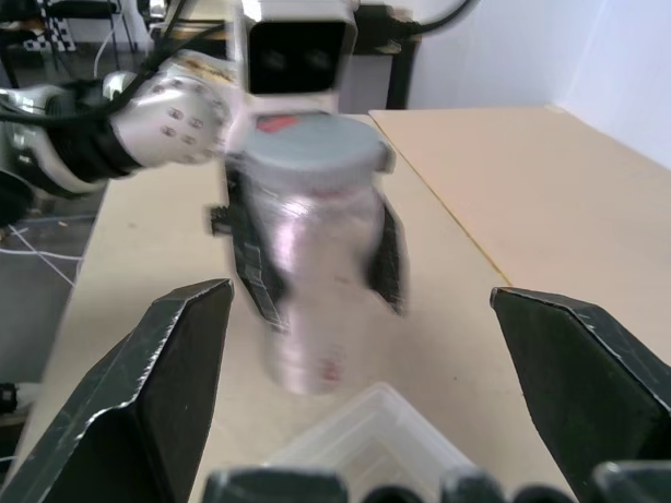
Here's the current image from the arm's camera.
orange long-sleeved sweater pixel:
Not in frame.
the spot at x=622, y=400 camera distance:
64 millimeters.
